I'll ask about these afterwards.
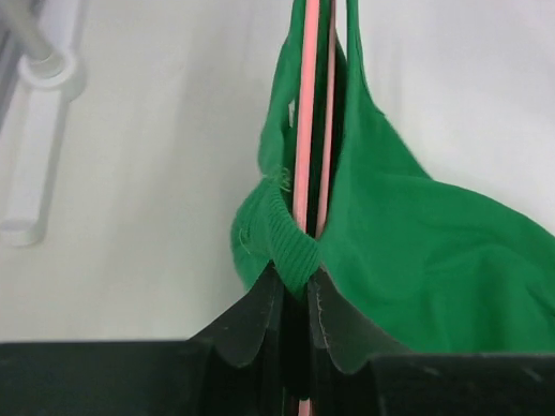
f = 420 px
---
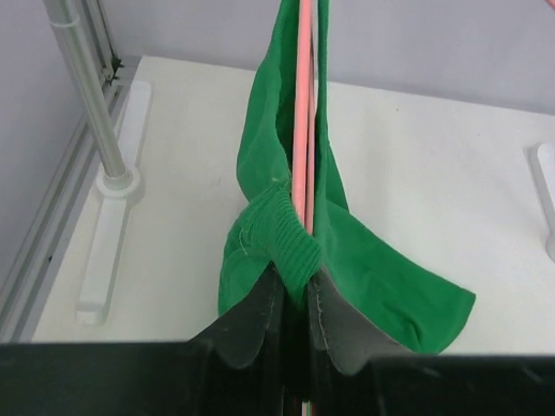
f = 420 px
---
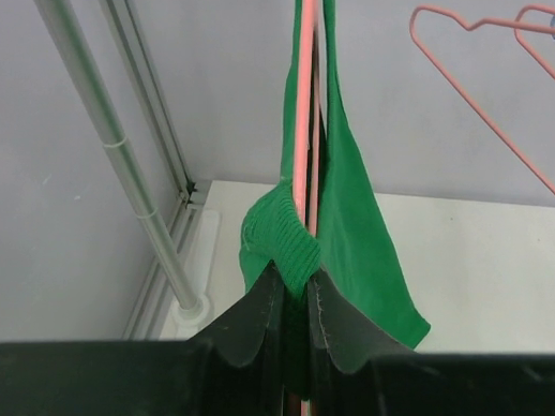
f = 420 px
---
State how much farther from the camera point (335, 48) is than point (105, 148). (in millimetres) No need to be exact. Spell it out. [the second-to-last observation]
One hundred ninety-two millimetres
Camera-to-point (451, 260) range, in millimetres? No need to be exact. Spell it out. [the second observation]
Five hundred fifty-seven millimetres
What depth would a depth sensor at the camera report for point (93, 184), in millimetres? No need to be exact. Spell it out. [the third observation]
Five hundred sixty-four millimetres
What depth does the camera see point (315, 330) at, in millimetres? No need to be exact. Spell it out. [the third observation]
Eighty-five millimetres
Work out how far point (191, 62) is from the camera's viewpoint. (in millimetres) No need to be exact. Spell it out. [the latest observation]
Six hundred twenty-four millimetres
